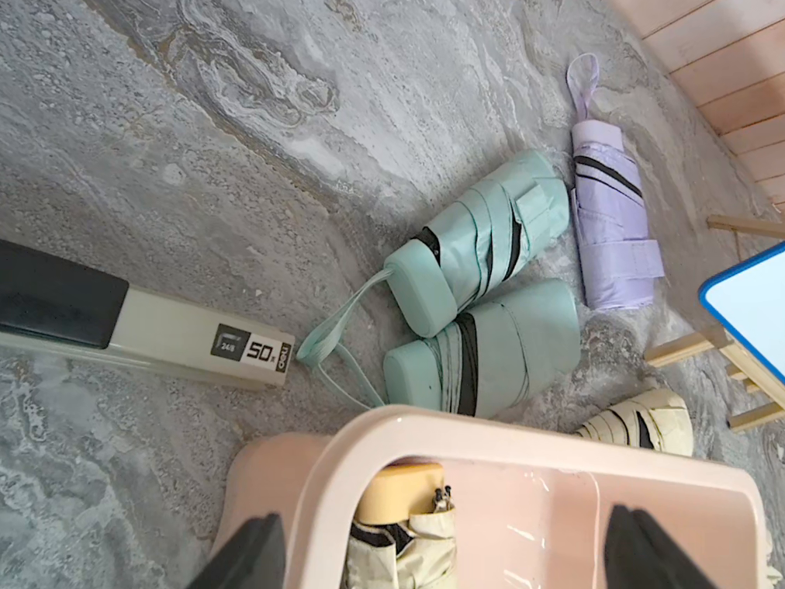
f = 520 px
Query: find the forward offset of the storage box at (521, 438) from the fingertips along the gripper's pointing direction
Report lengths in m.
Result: 0.076 m
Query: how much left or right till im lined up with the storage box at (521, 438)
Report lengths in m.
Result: 0.028 m to the right
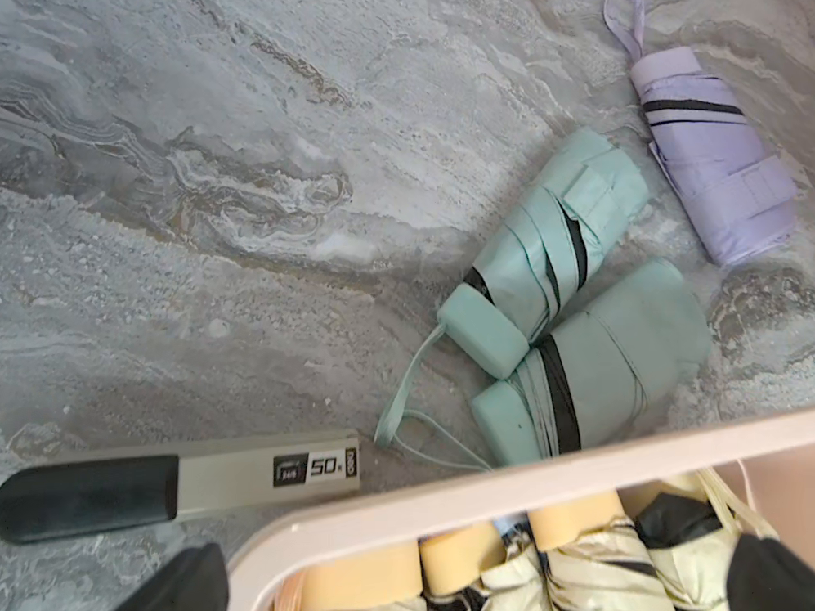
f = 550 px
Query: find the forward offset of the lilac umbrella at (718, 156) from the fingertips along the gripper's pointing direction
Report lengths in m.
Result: 0.307 m
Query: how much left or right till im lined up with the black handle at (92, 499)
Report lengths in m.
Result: 0.154 m to the left
